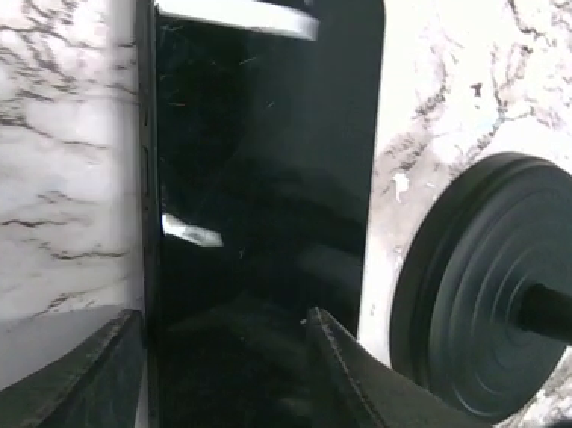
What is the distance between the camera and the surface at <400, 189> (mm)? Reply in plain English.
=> Close to 201 millimeters.
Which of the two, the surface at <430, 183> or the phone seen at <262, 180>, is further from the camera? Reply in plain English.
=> Probably the surface at <430, 183>.
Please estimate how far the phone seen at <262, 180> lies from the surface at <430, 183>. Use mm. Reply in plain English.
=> Roughly 80 millimeters in a straight line.
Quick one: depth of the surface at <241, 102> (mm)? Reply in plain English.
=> Looks like 145 millimeters.
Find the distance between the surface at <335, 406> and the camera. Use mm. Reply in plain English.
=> Around 96 millimeters.
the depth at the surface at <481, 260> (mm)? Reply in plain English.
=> 212 millimeters.
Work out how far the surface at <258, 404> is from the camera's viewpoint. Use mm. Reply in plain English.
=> Roughly 171 millimeters.
